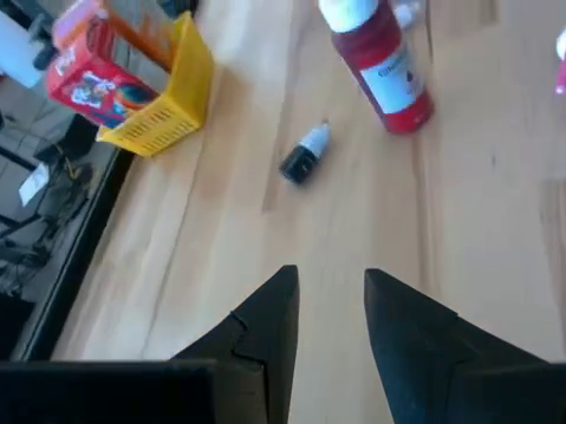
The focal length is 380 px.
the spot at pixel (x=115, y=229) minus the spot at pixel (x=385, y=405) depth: 9 in.
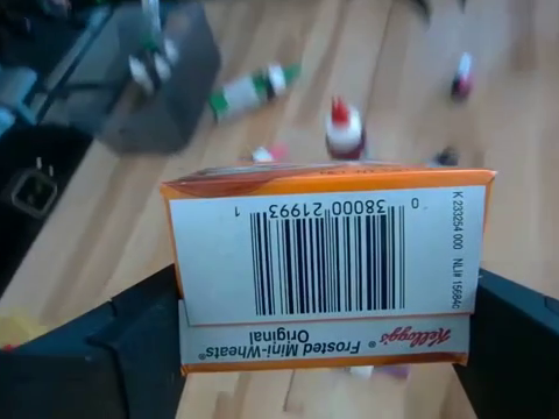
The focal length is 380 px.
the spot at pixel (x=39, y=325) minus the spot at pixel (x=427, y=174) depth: 13 in.
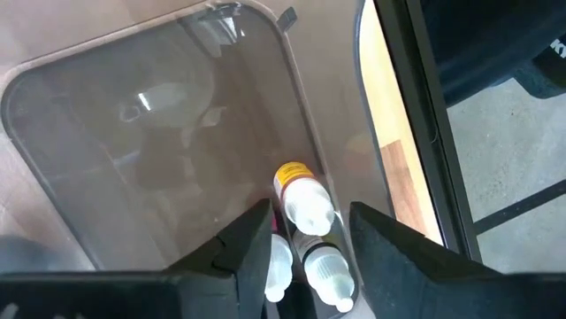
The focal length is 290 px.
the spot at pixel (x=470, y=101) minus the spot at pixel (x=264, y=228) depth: 36 in.
